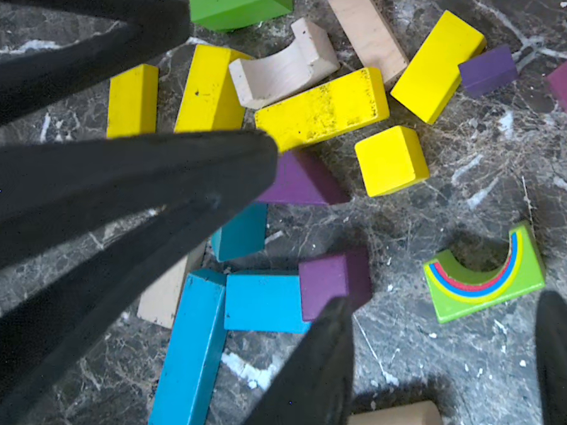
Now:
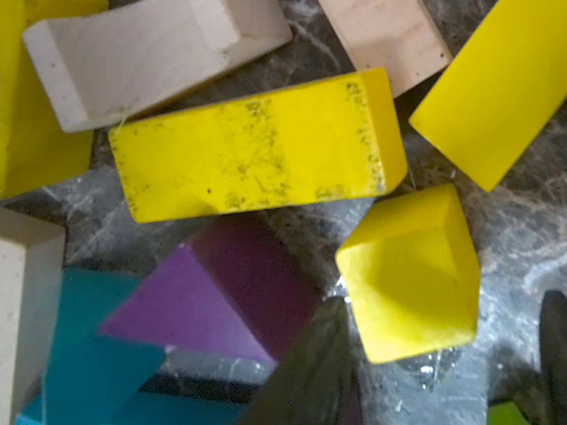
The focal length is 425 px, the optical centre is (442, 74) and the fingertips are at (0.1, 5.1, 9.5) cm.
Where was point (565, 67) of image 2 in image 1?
[456, 61]
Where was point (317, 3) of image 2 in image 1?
[351, 48]
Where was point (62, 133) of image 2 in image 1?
[239, 107]
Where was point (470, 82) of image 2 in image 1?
[416, 72]
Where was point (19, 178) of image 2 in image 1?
[216, 131]
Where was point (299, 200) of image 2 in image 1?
[340, 128]
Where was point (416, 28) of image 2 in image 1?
[393, 51]
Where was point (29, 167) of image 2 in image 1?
[221, 126]
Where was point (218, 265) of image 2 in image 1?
[304, 163]
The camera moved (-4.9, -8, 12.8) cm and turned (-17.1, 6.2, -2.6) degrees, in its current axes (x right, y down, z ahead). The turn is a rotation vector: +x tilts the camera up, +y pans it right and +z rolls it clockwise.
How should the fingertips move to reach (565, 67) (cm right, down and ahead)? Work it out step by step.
Same point in image 1: (456, 61)
Lens distortion: small
With the camera's turn undone = (456, 61) rotated by (17.1, -6.2, 2.6) degrees = (413, -72)
Shift in x = 413 − 565 = -152 px
Pixels from centre = 413 − 442 = -29 px
Depth = (focal length × move right − pixels from centre × move ahead) ÷ shift = (425 × (-4.9) − (-29) × 12.8) ÷ (-152) = (-2082.5 − (-371.2)) ÷ (-152) = -1711.3 ÷ (-152) = 11.3 cm
Right of the camera = (x − centre x) × depth ÷ focal length = (565 − 442) × 11.3 ÷ 425 = 3.3 cm
Down from the camera = (y − centre y) × depth ÷ focal length = (67 − 74) × 11.3 ÷ 425 = -0.2 cm
Offset = (right, down, depth) − fingertips = (3.3, -0.2, 11.3) − (0.1, 5.1, 9.5) = (3.2, -5.3, 1.8) cm
Is that point where the fingertips would close? no
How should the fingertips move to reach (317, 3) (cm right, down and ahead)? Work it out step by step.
Same point in image 1: (351, 48)
Lens distortion: small
With the camera's turn undone = (351, 48) rotated by (17.1, -6.2, 2.6) degrees = (298, -95)
Shift in y = -95 − 3 = -98 px
Pixels from centre = -95 − 74 = -169 px
Depth = (focal length × move down − pixels from centre × move ahead) ÷ shift = (425 × (-8) − (-169) × 12.8) ÷ (-98) = (-3400 − (-2163.2)) ÷ (-98) = -1236.8 ÷ (-98) = 12.6 cm
Right of the camera = (x − centre x) × depth ÷ focal length = (317 − 442) × 12.6 ÷ 425 = -3.7 cm
Down from the camera = (y − centre y) × depth ÷ focal length = (3 − 74) × 12.6 ÷ 425 = -2.1 cm
Offset = (right, down, depth) − fingertips = (-3.7, -2.1, 12.6) − (0.1, 5.1, 9.5) = (-3.8, -7.2, 3.1) cm
Is that point where the fingertips would close? no
